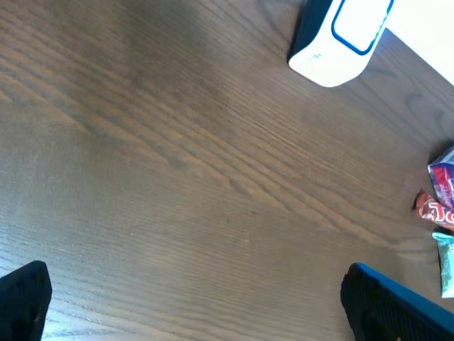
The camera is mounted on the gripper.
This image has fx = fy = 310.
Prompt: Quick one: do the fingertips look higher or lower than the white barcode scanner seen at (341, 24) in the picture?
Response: lower

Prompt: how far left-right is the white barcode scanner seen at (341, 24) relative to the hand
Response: 171 millimetres right

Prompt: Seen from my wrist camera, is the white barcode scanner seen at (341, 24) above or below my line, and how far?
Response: 70 millimetres up

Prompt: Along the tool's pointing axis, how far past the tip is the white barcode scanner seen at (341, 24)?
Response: 323 millimetres

